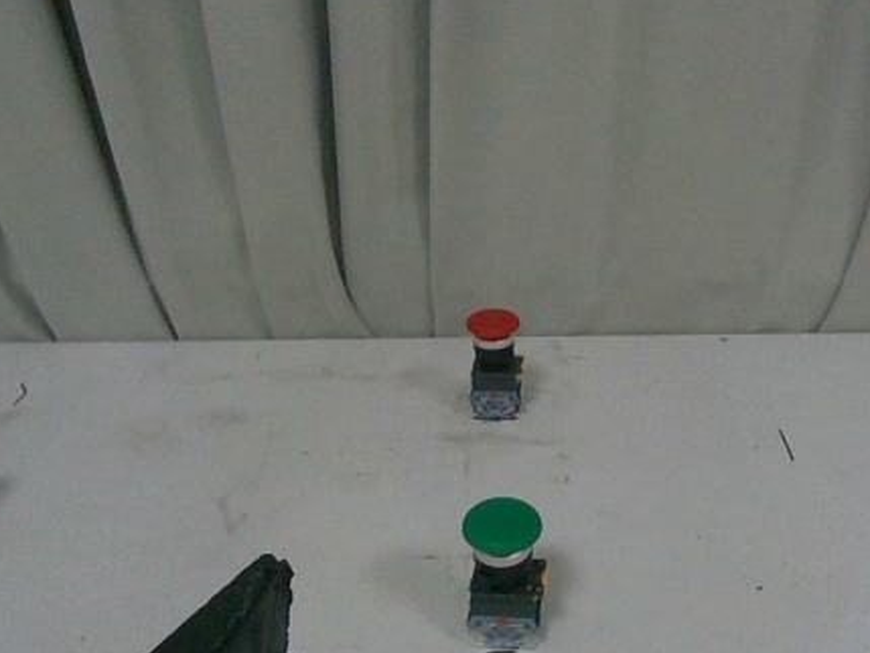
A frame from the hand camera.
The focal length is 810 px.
- Determine whether the green button at column 501, row 572 is within 20 cm of the end-effector fingertips.
- no
